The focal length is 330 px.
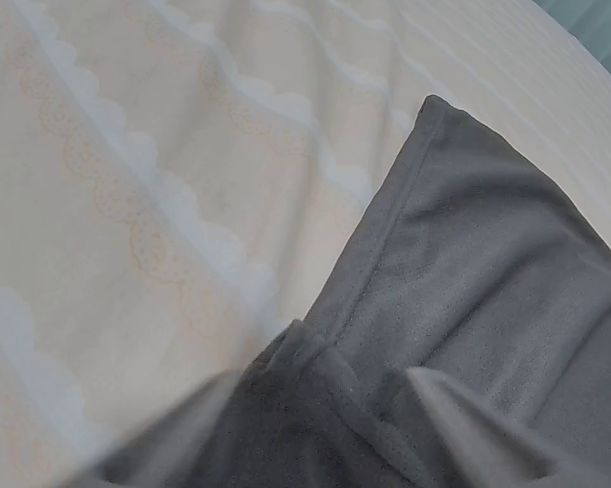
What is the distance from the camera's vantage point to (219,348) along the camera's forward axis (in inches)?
4.48

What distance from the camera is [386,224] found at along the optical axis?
155 mm

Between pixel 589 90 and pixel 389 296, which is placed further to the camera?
pixel 589 90

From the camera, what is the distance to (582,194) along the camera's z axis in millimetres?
254

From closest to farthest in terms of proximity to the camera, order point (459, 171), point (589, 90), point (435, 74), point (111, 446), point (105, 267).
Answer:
point (111, 446)
point (105, 267)
point (459, 171)
point (435, 74)
point (589, 90)

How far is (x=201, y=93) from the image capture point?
0.516 feet

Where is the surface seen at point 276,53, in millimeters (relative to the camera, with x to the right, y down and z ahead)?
(-19, -119, 187)

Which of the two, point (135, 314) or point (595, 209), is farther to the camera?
point (595, 209)

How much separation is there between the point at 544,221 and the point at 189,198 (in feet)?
0.74

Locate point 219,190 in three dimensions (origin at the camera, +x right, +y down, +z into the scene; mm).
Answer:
(-37, -23, 139)

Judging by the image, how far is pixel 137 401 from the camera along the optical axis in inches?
3.88

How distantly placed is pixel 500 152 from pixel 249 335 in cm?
20.1

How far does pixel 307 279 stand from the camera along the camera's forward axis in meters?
0.14

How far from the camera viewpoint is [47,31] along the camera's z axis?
140mm

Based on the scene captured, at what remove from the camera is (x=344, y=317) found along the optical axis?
0.13 meters

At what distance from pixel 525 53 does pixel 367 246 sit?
480 mm

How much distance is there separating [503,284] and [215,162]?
0.16m

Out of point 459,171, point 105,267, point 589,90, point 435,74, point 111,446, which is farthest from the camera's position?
point 589,90

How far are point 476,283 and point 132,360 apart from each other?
153 millimetres

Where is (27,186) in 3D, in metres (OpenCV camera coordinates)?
(-0.114, -0.021, 0.111)

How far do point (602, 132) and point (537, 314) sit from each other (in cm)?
43.5

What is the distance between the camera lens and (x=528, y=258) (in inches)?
7.05

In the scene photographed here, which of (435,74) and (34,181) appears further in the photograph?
(435,74)
